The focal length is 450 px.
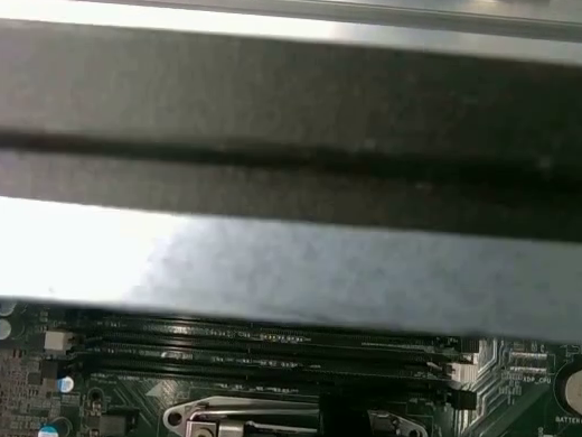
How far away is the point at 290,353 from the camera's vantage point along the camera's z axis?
17.1 centimetres

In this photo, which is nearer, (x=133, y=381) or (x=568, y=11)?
(x=133, y=381)

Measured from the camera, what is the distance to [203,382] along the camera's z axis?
0.563 feet

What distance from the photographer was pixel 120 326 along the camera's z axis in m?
0.173

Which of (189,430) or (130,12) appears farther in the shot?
(130,12)

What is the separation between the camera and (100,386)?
17.3cm

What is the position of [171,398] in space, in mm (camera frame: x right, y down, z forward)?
(-46, 70, 171)

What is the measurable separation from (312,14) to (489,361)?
176 millimetres

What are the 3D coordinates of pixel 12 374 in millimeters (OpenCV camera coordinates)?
(-109, 61, 175)

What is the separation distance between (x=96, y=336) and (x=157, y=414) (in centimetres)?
3.8

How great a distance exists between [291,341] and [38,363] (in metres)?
0.100

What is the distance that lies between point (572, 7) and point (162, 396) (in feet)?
0.846

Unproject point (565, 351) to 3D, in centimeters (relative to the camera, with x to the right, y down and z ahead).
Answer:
(11.0, 5.3, 16.9)

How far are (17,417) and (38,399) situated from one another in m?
0.010

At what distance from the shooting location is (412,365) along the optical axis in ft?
0.550

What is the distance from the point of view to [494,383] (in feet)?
0.551

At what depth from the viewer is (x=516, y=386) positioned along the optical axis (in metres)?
0.168

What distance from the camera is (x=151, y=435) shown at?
17.0 cm

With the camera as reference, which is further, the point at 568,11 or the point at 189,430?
the point at 568,11

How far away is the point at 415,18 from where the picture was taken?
21.6 cm

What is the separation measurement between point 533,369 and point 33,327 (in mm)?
199
